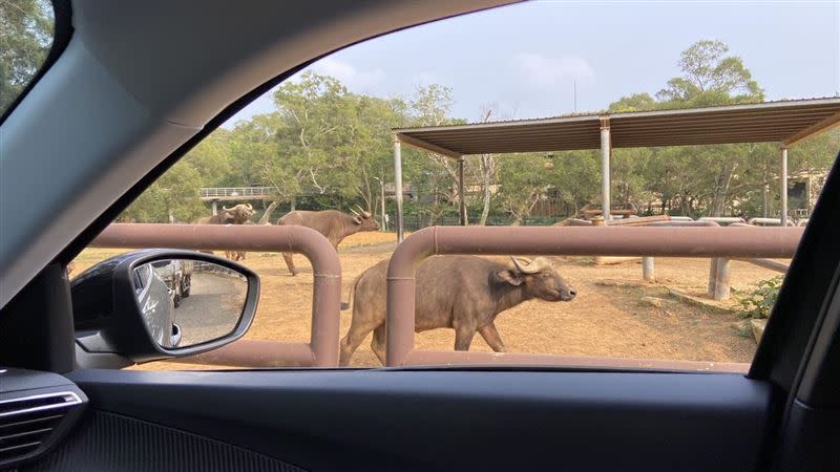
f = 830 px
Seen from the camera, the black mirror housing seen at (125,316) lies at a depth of 94.7 cm.
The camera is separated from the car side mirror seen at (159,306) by 104.8 cm.
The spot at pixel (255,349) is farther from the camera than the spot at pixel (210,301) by 28.8 cm.
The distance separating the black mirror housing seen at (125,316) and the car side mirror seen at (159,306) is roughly 10.1 cm.
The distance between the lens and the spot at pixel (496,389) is 99.8 cm.
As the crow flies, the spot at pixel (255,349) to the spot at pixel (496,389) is 63.2 cm.
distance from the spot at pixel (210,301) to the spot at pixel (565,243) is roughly 59.3 cm
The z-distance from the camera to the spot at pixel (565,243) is 141.3 cm.
